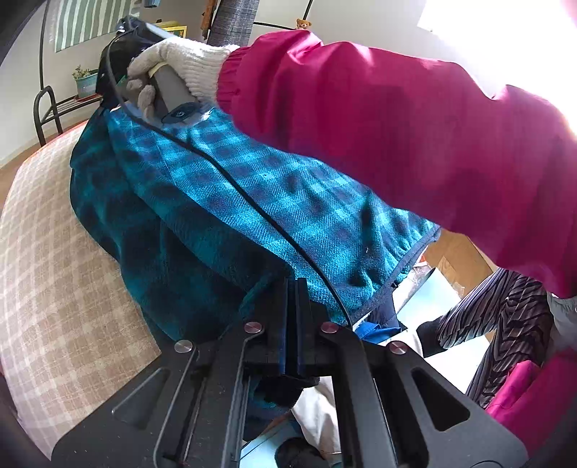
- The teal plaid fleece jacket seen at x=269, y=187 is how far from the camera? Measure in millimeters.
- That's 280 millimeters.
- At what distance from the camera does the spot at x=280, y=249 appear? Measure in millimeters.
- Looks like 223 millimeters.
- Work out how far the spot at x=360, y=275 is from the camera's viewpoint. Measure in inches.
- I'd say 8.6 inches.
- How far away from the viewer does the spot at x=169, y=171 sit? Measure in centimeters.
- Roughly 24.7 centimeters from the viewpoint.
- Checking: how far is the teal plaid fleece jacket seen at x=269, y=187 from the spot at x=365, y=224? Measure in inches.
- It's about 5.2 inches.
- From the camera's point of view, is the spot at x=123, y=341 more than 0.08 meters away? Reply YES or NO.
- YES.
